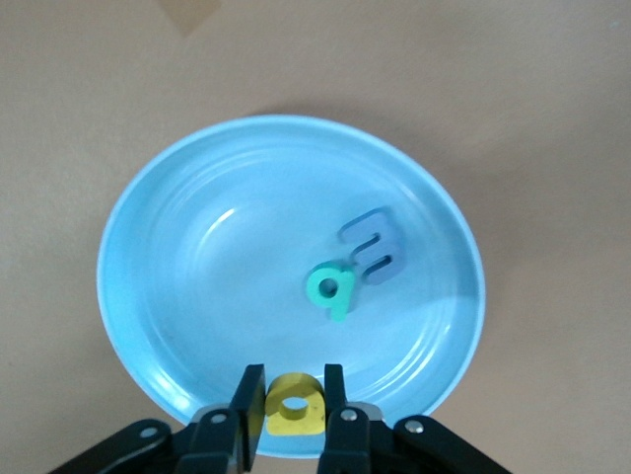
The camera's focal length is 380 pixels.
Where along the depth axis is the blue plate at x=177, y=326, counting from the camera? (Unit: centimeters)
About 22.1 cm
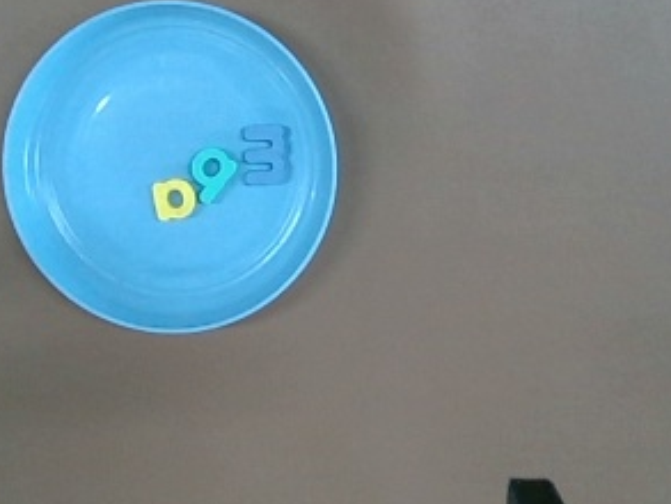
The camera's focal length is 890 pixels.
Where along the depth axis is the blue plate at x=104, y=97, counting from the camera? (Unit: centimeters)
About 52.7 cm
